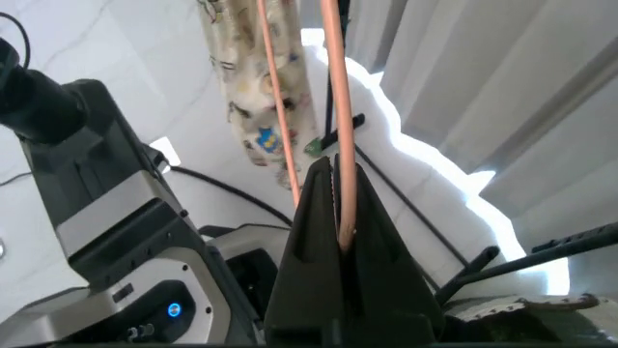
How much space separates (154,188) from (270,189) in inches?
31.74

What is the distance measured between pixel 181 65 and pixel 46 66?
65.7cm

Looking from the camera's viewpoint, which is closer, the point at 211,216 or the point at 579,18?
the point at 579,18

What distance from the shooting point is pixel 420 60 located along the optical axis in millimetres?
1089

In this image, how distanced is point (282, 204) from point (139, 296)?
826 mm

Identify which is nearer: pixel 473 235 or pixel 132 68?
pixel 473 235

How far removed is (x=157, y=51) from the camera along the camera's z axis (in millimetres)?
1464

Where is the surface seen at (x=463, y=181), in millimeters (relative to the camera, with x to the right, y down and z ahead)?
(612, 30, 1198)

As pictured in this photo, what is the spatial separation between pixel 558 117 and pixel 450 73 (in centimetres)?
33.1

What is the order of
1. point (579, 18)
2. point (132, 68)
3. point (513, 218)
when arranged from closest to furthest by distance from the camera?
point (579, 18) < point (513, 218) < point (132, 68)

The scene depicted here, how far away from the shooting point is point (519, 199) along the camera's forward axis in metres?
1.026

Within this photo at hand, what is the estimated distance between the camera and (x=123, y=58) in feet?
4.780

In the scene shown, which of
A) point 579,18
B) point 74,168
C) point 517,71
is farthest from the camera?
point 517,71

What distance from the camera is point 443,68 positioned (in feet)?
3.315

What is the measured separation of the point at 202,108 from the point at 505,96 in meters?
1.126

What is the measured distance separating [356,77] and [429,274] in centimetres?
88.5

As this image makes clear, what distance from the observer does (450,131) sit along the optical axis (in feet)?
3.744

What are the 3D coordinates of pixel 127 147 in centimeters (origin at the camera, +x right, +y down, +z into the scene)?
(-25.7, -3.8, 44.6)

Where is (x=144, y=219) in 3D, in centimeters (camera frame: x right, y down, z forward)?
(-21.3, 6.1, 40.6)

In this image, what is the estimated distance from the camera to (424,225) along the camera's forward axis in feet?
3.759

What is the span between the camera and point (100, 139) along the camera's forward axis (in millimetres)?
450

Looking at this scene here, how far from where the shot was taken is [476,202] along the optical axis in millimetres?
1162

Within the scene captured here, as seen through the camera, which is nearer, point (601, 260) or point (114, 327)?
point (114, 327)
